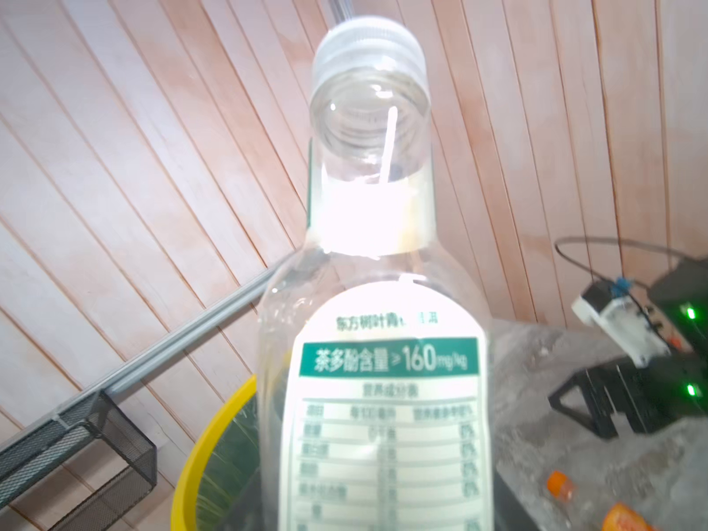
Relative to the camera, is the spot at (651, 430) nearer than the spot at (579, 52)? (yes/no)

yes

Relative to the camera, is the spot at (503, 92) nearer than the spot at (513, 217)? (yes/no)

yes

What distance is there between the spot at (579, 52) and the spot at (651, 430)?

about 19.7 inches

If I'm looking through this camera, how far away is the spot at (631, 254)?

about 20.4 inches

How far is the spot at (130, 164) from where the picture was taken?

about 21.1 inches

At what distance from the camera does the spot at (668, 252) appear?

about 18.7 inches

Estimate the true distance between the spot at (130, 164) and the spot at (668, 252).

about 36.6 inches

